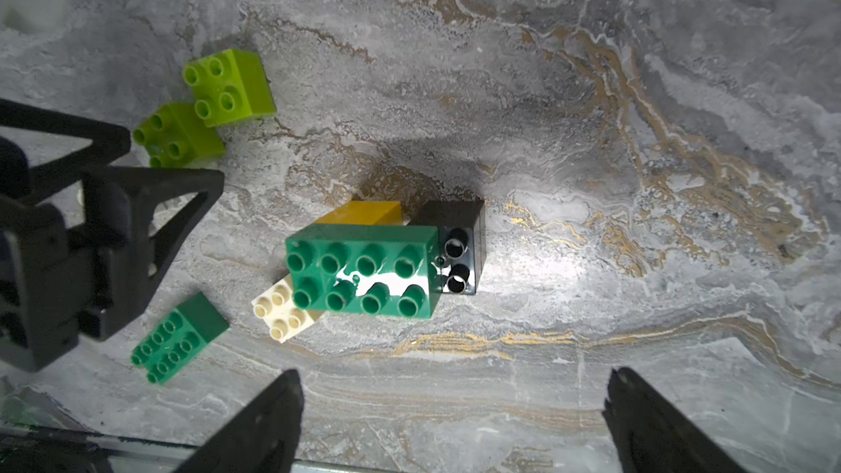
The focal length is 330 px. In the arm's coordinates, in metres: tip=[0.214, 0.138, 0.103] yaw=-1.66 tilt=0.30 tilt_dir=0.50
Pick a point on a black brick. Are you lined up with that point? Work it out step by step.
Black brick: pixel (459, 254)
Where the gripper would land: (490, 264)
Gap right in the image ≈ -0.011 m
Gap up in the image ≈ 0.016 m
Image right, in the arm's axes = (cos(yaw), sin(yaw)) = (cos(-1.66), sin(-1.66)) = (-0.089, -0.996)
Image up, in the arm's axes = (-sin(yaw), cos(yaw)) = (0.996, -0.089)
Move = gap right · image right + gap up · image up = -0.011 · (-0.089, -0.996) + 0.016 · (0.996, -0.089) = (0.017, 0.010) m
New position = tip + move = (0.214, 0.138) + (0.017, 0.010) = (0.231, 0.148) m
Distance to move = √(0.017² + 0.010²) = 0.01972 m
Lined up (within 0.02 m)? 0.01972 < 0.02, so yes
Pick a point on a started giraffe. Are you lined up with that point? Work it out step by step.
Started giraffe: pixel (362, 269)
Where the gripper would land: (490, 264)
Gap right in the image ≈ -0.048 m
Gap up in the image ≈ 0.015 m
Image right, in the arm's axes = (cos(yaw), sin(yaw)) = (cos(-1.66), sin(-1.66)) = (-0.089, -0.996)
Image up, in the arm's axes = (-sin(yaw), cos(yaw)) = (0.996, -0.089)
Move = gap right · image right + gap up · image up = -0.048 · (-0.089, -0.996) + 0.015 · (0.996, -0.089) = (0.019, 0.046) m
New position = tip + move = (0.214, 0.138) + (0.019, 0.046) = (0.233, 0.184) m
Distance to move = √(0.019² + 0.046²) = 0.050 m
Lined up (within 0.02 m)? 0.050 ≥ 0.02, so no
